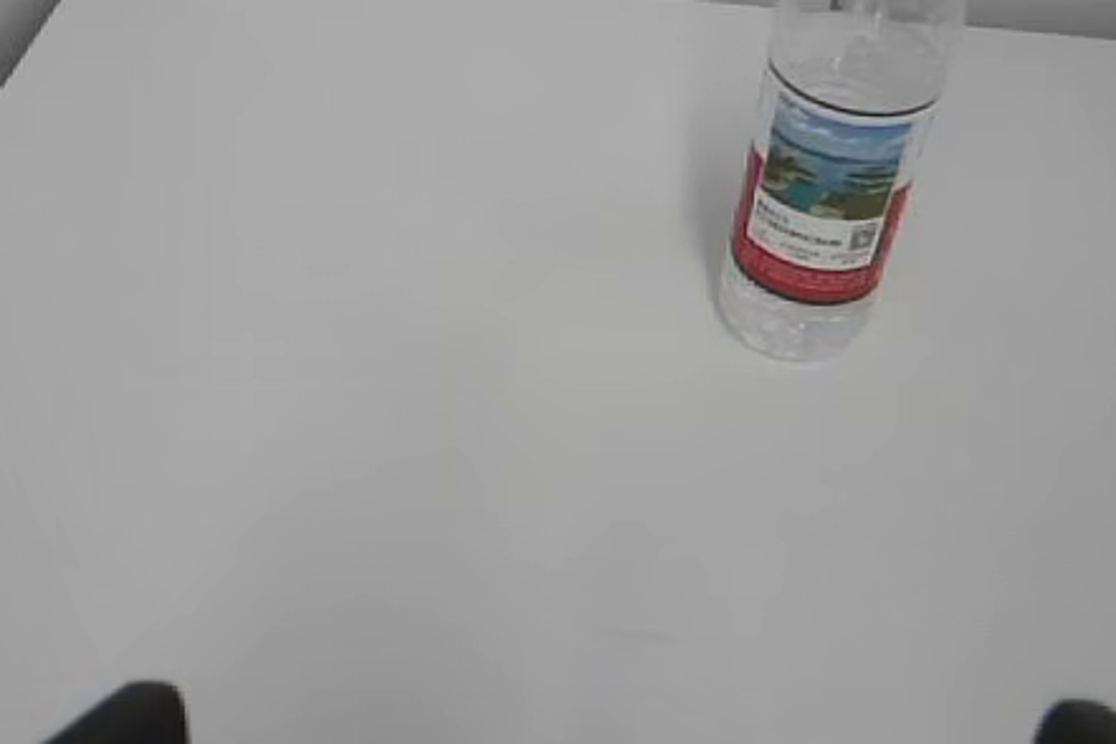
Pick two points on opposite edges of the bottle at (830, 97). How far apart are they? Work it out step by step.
True span ≈ 5.8 cm
Opposite edges: (764, 78), (928, 125)
Apparent span = √((928 − 764)² + (125 − 78)²) = 171 px
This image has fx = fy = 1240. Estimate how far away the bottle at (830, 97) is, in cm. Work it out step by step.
Distance from the camera = focal length × true span ÷ apparent span = 1240 × 5.8 ÷ 171 = 42.1 cm
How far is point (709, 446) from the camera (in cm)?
47.5
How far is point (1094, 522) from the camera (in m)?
0.462
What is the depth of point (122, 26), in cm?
65.0
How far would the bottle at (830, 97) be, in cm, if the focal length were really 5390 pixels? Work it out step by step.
Distance from the camera = focal length × true span ÷ apparent span = 5390 × 5.8 ÷ 171 = 182.8 cm
